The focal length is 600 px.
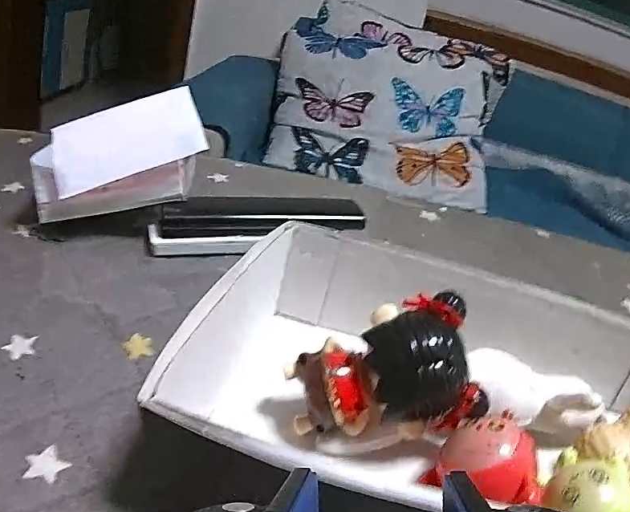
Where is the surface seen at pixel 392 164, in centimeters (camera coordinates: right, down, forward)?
(20.5, -25.0, 159.2)

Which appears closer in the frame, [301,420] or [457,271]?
[301,420]

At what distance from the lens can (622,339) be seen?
0.349 metres

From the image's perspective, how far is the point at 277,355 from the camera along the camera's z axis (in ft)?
1.204

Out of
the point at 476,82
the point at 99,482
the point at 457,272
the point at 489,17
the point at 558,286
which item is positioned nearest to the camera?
the point at 99,482

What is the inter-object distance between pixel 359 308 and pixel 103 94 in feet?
10.826

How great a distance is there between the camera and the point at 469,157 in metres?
1.640

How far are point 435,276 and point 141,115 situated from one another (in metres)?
0.268

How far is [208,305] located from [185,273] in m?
0.167

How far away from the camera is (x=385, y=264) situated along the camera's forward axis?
37.5cm

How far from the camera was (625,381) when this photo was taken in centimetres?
35.6

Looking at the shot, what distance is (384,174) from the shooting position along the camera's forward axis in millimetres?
1586

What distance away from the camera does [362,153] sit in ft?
5.245

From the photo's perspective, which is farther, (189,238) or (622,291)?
(622,291)

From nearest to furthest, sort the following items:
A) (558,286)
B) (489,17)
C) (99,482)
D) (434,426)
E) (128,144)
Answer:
(99,482)
(434,426)
(128,144)
(558,286)
(489,17)

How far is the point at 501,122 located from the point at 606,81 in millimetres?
643

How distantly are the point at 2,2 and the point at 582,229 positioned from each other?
230.9cm

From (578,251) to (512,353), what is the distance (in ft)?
1.016

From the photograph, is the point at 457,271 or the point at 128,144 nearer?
the point at 457,271

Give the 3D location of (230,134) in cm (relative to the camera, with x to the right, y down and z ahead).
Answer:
(-19.3, -27.8, 133.5)

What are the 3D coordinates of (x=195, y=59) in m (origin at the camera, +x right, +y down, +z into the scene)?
(-0.444, -0.721, 2.077)

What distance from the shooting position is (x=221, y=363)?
31.3cm

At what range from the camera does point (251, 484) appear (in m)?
0.214
